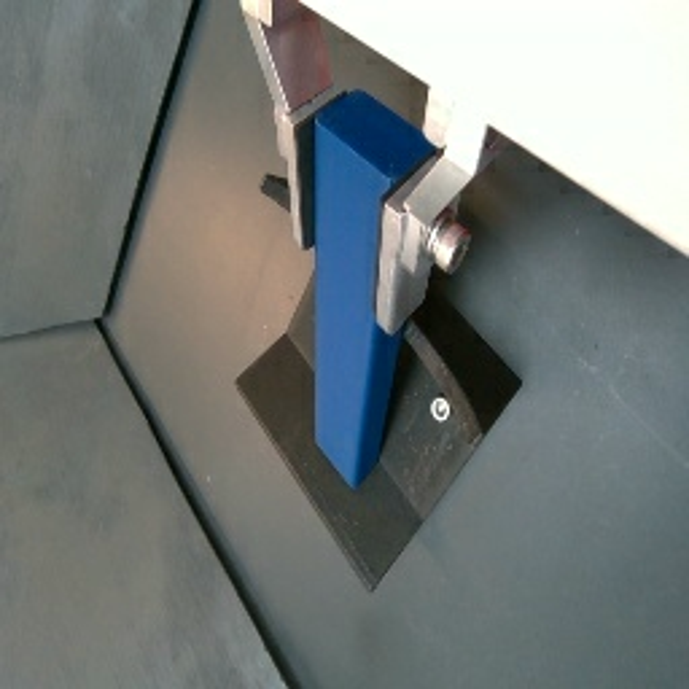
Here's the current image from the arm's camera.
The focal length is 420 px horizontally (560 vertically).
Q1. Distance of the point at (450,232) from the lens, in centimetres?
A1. 10.5 centimetres

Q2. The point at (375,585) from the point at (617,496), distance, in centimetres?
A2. 11.7 centimetres

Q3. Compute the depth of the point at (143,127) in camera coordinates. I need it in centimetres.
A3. 32.2 centimetres

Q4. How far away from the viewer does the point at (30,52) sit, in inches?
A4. 11.7 inches

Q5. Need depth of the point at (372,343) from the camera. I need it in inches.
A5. 6.2 inches

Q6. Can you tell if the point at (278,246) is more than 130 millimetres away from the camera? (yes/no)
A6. Yes

